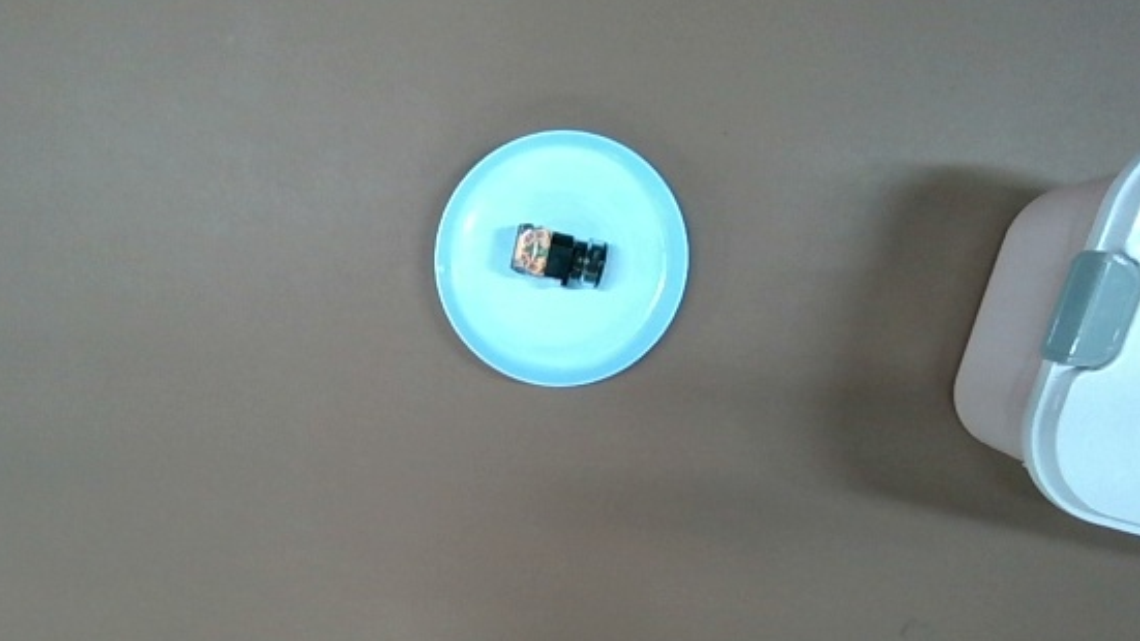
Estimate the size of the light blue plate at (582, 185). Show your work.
Actual size ≈ 18.6 cm
Opposite edges: (561, 131), (561, 385)
Apparent size = 385 - 131 = 254 px
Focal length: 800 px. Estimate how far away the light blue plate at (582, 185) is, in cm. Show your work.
Distance from the camera = focal length * actual size / apparent size = 800 * 18.6 / 254 = 58.6 cm
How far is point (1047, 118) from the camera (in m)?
0.58
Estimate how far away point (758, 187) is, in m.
0.60
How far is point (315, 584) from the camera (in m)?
0.66
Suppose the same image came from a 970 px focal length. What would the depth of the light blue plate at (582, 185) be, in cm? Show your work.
Distance from the camera = focal length * actual size / apparent size = 970 * 18.6 / 254 = 71.0 cm
